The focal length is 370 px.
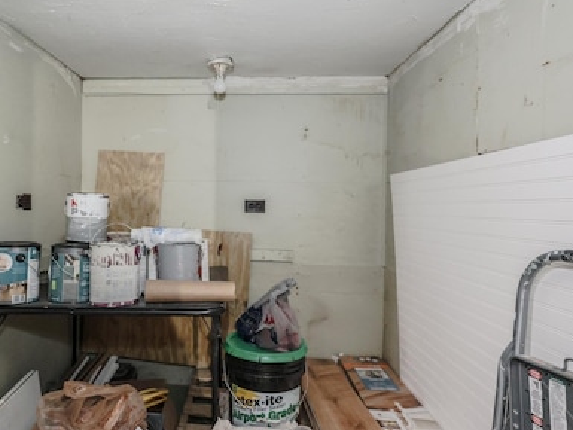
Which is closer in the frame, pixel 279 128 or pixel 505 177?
pixel 505 177

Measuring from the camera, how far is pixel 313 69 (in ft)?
8.02

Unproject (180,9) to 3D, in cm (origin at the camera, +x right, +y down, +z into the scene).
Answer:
(-47, -90, 155)

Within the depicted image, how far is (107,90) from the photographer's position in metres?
2.44

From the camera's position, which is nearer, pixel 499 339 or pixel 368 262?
pixel 499 339

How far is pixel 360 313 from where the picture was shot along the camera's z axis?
2725 mm

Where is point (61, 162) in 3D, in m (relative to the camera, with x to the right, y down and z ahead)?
(-1.44, -0.33, 2.17)

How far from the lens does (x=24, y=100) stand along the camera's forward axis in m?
1.76

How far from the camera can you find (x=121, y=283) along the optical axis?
5.02ft

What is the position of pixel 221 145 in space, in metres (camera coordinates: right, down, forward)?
(-0.48, -0.50, 2.58)

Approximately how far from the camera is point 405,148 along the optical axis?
2382 mm

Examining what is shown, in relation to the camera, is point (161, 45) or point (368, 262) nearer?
point (161, 45)

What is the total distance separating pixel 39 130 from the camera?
6.26 ft

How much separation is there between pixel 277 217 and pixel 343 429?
1299 millimetres

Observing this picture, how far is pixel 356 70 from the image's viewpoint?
251 cm

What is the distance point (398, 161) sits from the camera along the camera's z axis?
250 cm

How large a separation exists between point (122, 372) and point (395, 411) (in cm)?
158

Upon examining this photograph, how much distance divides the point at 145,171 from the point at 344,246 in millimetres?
1493

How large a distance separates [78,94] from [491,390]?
8.99 ft

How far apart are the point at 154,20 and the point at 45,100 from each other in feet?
2.90

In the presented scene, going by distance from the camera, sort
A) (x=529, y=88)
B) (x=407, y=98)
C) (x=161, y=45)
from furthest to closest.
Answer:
(x=407, y=98)
(x=161, y=45)
(x=529, y=88)

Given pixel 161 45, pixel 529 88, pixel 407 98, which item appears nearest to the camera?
pixel 529 88

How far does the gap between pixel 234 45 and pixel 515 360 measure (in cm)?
180
